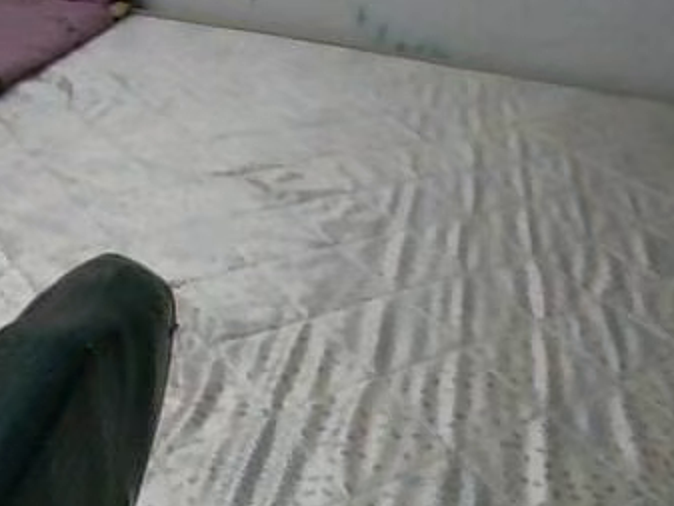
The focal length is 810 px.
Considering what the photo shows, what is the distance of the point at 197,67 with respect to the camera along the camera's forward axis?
1.20m

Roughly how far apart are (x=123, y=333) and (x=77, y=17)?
126.6 cm

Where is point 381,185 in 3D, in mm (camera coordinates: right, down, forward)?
(51, -77, 929)

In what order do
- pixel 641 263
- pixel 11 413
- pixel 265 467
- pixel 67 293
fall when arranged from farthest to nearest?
pixel 641 263
pixel 265 467
pixel 67 293
pixel 11 413

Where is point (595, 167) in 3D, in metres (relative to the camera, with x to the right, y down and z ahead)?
(0.332, -0.110, 1.034)

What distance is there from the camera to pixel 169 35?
130.3 centimetres

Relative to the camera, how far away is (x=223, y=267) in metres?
0.75

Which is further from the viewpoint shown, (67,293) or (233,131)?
(233,131)

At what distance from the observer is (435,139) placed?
1.06m

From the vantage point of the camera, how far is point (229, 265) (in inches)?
29.82

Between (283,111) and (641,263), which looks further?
(283,111)

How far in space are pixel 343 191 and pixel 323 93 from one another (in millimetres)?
300

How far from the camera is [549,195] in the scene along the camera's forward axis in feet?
3.11

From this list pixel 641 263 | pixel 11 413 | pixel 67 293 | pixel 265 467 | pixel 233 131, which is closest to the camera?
pixel 11 413

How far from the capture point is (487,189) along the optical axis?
3.105ft

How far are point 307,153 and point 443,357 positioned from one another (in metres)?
0.40

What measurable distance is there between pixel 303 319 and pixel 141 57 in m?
0.67

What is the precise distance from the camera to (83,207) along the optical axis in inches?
32.47

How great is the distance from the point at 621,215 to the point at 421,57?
1.774 ft

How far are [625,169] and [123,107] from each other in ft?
2.13

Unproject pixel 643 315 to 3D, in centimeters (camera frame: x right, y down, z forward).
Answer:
(28.9, 5.9, 75.3)

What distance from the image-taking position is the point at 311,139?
101.9 centimetres

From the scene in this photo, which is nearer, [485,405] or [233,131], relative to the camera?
[485,405]
